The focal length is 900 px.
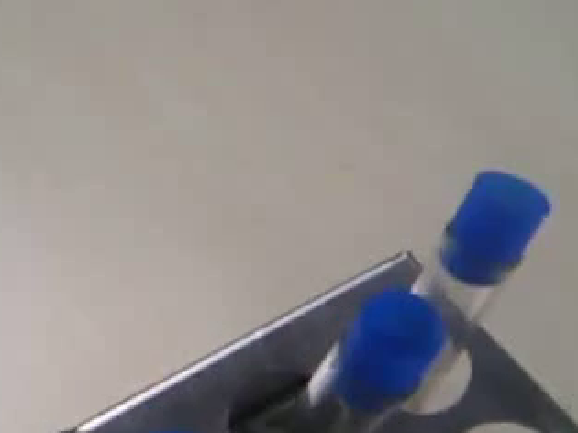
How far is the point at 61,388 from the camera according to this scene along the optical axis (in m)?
0.241

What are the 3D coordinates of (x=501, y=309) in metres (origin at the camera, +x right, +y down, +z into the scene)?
(0.064, 0.028, 0.285)

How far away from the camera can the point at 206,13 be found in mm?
361

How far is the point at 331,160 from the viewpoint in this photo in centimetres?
31.7

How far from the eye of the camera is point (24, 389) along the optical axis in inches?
9.40

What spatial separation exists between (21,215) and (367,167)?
11.8 cm

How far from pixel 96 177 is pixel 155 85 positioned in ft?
0.167

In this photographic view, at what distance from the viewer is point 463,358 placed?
0.540 feet

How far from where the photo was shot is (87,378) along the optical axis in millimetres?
244

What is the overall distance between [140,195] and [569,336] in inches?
5.44

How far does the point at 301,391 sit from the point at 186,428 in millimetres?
21

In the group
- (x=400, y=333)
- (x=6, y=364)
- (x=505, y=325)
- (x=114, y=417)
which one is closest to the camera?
(x=400, y=333)

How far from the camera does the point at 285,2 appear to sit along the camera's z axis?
373 mm

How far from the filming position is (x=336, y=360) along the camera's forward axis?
0.134 metres

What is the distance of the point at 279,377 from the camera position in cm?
15.7

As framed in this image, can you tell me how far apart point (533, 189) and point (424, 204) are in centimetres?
16.3

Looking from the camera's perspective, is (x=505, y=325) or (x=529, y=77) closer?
(x=505, y=325)

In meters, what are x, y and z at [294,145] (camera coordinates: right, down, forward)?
(0.002, -0.025, 0.319)

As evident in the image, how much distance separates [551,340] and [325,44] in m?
0.144

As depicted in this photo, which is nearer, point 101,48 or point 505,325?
point 505,325

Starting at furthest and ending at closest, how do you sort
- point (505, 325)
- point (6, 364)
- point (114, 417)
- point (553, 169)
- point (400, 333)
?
point (553, 169) > point (505, 325) > point (6, 364) > point (114, 417) > point (400, 333)

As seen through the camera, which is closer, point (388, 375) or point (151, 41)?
point (388, 375)

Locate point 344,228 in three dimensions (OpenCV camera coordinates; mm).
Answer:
(18, 4, 296)
